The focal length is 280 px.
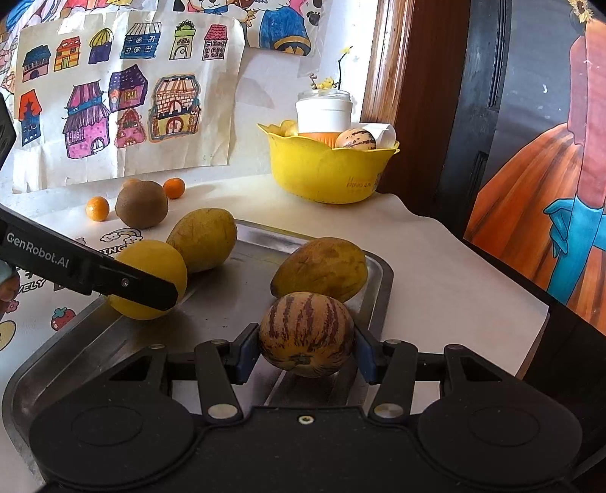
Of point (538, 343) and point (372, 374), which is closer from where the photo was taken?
point (372, 374)

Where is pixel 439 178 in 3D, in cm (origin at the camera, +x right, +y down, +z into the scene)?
(32.0, -19.9, 60.8)

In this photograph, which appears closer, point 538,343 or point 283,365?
point 283,365

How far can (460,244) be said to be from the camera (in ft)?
1.208

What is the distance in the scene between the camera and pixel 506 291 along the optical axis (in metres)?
0.284

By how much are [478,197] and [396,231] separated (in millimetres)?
337

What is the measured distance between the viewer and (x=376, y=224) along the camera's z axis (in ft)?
1.244

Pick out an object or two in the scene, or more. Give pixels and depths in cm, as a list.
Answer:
- striped fruit [307, 334]: 11.9 cm
- metal tray [114, 341]: 16.6 cm

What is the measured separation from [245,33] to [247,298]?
0.416 meters

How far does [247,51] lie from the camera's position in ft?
1.185

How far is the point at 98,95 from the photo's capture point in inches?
10.55

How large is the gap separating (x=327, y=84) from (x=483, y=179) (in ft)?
1.280

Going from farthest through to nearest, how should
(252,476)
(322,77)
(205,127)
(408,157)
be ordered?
(408,157) → (322,77) → (205,127) → (252,476)

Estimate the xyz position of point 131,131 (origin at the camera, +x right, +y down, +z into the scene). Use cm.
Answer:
(-25.6, -19.0, 32.6)

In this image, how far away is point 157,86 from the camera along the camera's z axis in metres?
0.317

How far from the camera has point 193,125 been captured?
1.253 feet

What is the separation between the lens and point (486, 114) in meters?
0.460

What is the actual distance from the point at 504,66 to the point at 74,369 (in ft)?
2.602
